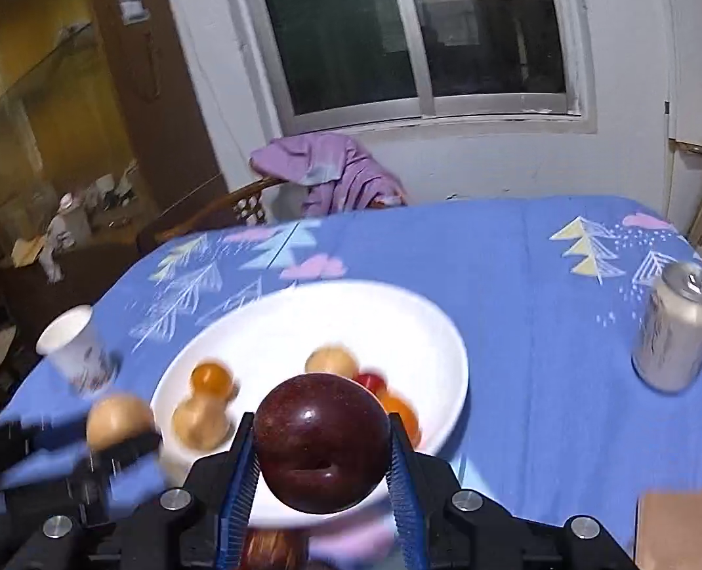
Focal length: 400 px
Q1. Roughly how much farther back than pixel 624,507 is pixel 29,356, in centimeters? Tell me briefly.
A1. Looks like 128.3cm.

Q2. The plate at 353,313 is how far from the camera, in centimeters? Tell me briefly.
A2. 38.6cm or so.

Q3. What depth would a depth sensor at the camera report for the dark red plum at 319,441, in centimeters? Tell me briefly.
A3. Maybe 9.5cm.

